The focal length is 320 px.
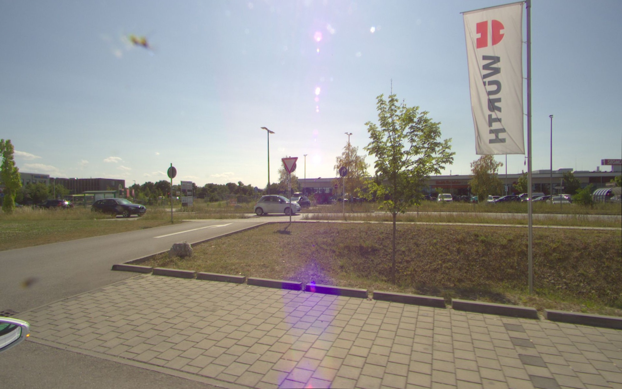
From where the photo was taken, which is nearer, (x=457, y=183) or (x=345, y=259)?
(x=345, y=259)

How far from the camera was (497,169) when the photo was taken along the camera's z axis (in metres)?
34.0

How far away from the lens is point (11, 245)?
30.4 feet

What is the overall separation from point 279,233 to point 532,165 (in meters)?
8.03

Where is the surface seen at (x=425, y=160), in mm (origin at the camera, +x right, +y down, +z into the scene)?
(3313, -1118, 9209)

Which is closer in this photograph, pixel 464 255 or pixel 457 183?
pixel 464 255

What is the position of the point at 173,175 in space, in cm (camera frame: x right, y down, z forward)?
(-714, -123, 1648)

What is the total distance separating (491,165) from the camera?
3363 centimetres

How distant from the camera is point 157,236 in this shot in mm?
11059

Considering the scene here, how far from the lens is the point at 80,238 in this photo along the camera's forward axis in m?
11.0

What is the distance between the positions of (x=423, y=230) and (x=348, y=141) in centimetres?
2996

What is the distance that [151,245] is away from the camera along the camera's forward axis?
9.32 metres

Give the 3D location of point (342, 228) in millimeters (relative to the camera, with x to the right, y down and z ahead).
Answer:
(1261, 1073, 12865)

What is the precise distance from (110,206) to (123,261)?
879 inches

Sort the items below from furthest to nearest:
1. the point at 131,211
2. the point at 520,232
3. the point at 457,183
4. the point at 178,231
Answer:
the point at 457,183 > the point at 131,211 > the point at 178,231 > the point at 520,232

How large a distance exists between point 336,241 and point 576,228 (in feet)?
31.3

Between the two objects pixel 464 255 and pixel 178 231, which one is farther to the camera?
pixel 178 231

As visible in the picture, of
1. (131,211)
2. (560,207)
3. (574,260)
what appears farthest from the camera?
(560,207)

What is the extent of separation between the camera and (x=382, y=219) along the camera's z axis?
651 inches

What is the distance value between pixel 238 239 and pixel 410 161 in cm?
582

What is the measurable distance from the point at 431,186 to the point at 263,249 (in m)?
4.69

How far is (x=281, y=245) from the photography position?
32.3ft

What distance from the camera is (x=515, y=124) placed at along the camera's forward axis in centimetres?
873
